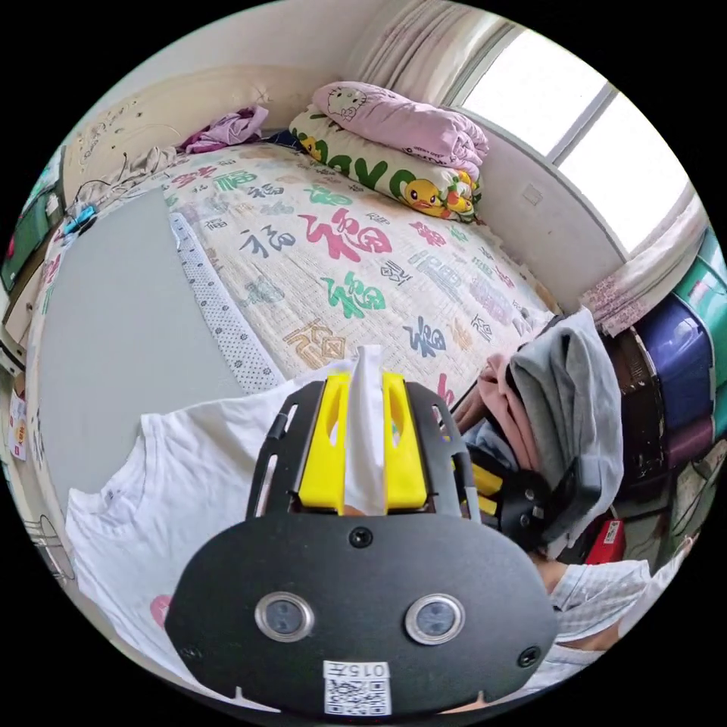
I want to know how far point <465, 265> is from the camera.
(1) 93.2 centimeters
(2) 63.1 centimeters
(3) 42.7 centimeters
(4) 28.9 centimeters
2
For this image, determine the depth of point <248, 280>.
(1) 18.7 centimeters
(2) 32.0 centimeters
2
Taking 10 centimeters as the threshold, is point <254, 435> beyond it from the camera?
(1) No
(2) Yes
2
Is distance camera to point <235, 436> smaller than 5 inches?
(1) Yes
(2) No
2
